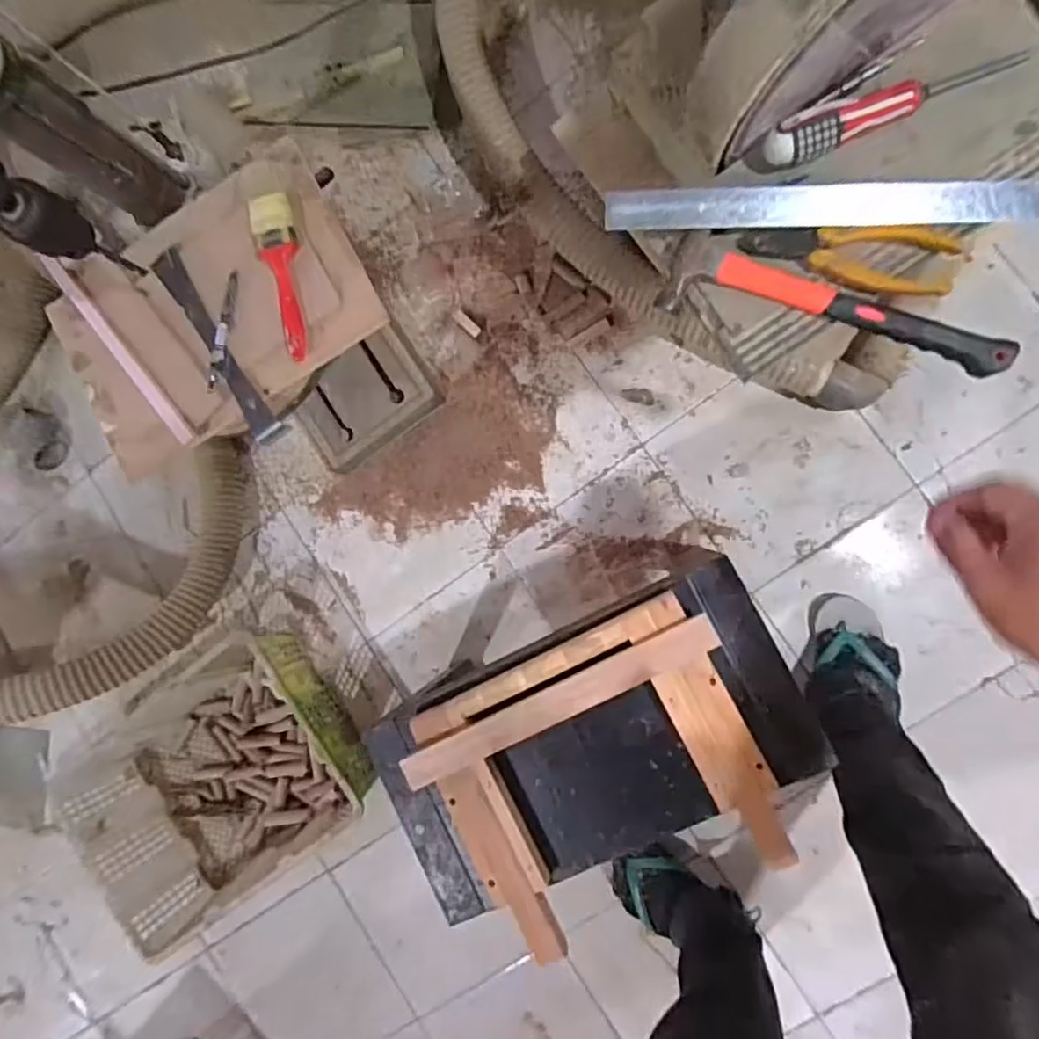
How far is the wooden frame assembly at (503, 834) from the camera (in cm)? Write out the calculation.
Edges: (402, 769), (718, 641)
True span across the view ≈ 37.6 cm
Span in pixels = sqrt((718 - 402)^2 + (769 - 641)^2) = 341 px
Focal length ≈ 650 px
Distance = focal length * true span / span in pixels = 650 * 37.6 / 341 = 71.7 cm
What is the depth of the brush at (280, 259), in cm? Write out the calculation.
Edges: (264, 194), (305, 360)
True span across the view ≈ 19.3 cm
Span in pixels = sqrt((305 - 264)^2 + (360 - 194)^2) = 171 px
Distance = focal length * true span / span in pixels = 650 * 19.3 / 171 = 73.4 cm
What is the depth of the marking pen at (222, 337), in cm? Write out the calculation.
Edges: (228, 274), (216, 386)
True span across the view ≈ 12.8 cm
Span in pixels = sqrt((228 - 216)^2 + (386 - 274)^2) = 113 px
Distance = focal length * true span / span in pixels = 650 * 12.8 / 113 = 73.6 cm
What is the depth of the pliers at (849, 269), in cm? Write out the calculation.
Edges: (748, 255), (970, 257)
True span across the view ≈ 17.7 cm
Span in pixels = sqrt((970 - 748)^2 + (257 - 255)^2) = 222 px
Distance = focal length * true span / span in pixels = 650 * 17.7 / 222 = 51.8 cm
